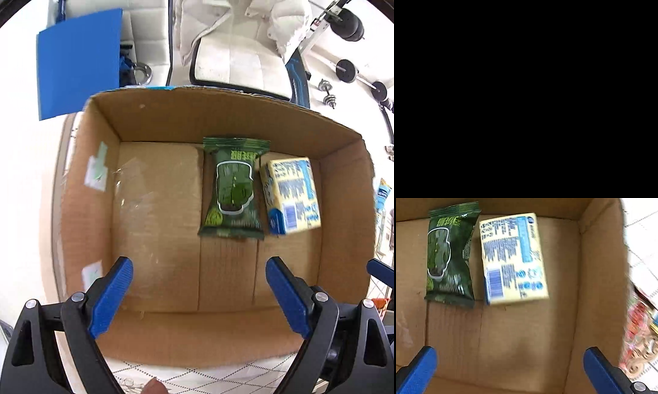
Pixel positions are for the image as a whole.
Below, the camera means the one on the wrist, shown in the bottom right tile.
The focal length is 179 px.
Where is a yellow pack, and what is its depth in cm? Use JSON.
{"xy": [512, 258], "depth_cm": 17.2}
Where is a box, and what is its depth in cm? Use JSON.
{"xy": [525, 331], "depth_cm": 21.7}
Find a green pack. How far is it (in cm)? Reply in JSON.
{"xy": [450, 253], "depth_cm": 17.8}
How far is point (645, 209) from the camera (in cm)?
20.9
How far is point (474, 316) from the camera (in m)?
0.222
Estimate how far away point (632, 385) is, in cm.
6.2
